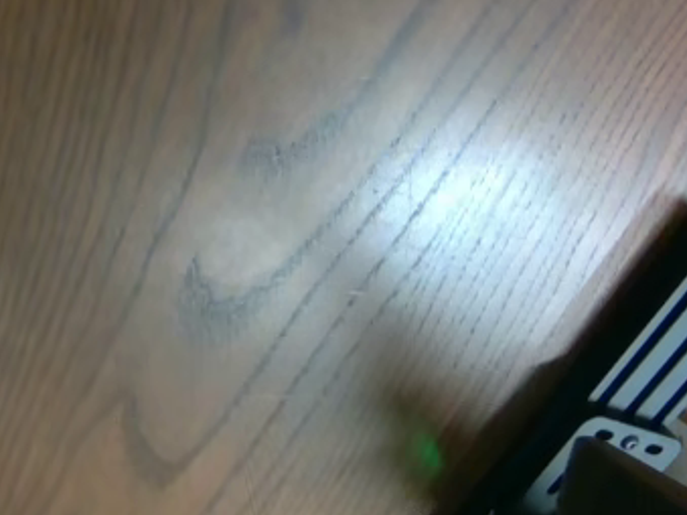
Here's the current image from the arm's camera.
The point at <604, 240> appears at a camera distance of 324 mm.
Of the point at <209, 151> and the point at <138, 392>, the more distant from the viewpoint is the point at <138, 392>.
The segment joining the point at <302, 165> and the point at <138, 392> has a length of 130 mm.
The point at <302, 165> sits 263 mm from the camera.
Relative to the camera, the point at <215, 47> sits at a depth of 231 mm.
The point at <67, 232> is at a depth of 248 mm.
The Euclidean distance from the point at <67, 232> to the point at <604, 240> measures 239 mm.
